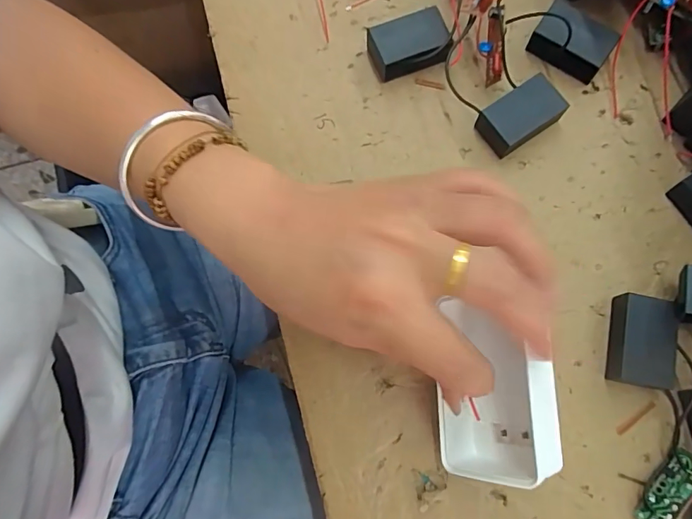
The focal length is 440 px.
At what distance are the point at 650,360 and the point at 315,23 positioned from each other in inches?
11.46

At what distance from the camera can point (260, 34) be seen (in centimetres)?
30.2

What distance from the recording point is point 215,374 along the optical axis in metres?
0.394

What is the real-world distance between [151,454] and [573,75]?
1.310 feet

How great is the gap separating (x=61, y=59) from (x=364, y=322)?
0.680ft

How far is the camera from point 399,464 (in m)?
0.227

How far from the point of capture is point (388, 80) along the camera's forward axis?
28.7 centimetres

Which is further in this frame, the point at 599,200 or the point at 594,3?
the point at 594,3

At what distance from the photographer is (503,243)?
0.151 metres

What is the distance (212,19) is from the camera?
1.020ft

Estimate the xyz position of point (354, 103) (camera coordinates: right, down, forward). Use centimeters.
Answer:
(0.7, -9.8, 28.5)

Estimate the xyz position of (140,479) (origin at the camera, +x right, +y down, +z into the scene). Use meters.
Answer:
(-0.152, 0.166, 0.330)

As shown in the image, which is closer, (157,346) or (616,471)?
(616,471)

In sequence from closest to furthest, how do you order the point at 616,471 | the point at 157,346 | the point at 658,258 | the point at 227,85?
the point at 616,471 < the point at 658,258 < the point at 227,85 < the point at 157,346

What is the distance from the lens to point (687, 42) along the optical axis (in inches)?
10.66

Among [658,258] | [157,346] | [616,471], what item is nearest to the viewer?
[616,471]

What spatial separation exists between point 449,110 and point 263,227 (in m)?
0.164

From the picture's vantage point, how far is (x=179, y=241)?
411 mm

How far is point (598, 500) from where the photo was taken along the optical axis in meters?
0.215

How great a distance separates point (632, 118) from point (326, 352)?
0.798 feet

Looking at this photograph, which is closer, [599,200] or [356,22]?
[599,200]

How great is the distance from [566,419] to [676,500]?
0.201 feet

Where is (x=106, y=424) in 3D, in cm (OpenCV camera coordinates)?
(-15.8, 11.0, 29.8)
